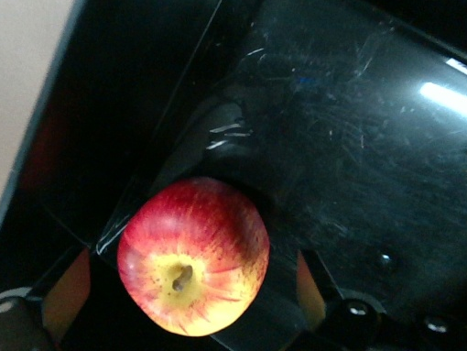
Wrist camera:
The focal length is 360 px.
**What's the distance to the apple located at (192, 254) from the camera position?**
The camera is 0.151 metres from the apple located at (192, 254).

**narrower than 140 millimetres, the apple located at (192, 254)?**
Yes.

